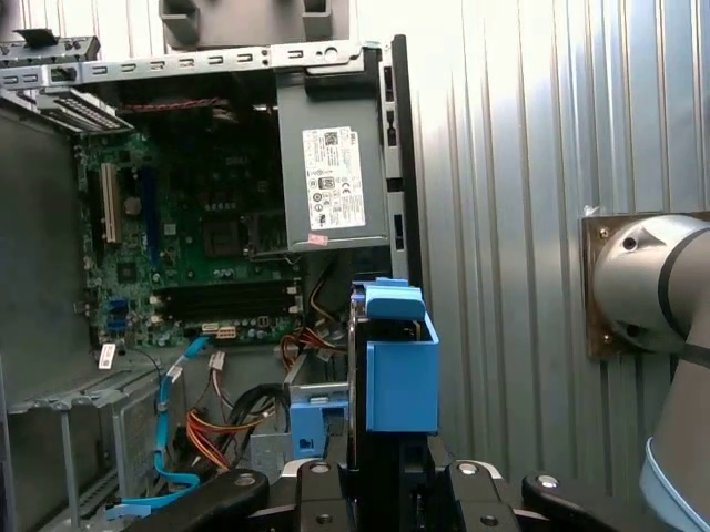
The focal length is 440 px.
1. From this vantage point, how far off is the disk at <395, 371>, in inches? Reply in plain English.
Measured from the camera, the disk at <395, 371> is 4.5 inches away.
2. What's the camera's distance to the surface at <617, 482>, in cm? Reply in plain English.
The distance between the lens and the surface at <617, 482> is 50.6 centimetres.
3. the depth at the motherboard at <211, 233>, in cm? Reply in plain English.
From where the picture was taken, the motherboard at <211, 233> is about 48.1 centimetres away.
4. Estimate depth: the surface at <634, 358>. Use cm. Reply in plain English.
The surface at <634, 358> lies at roughly 50.2 centimetres from the camera.
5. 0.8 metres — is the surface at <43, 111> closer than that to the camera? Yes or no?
yes
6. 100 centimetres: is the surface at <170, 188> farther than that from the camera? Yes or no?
no
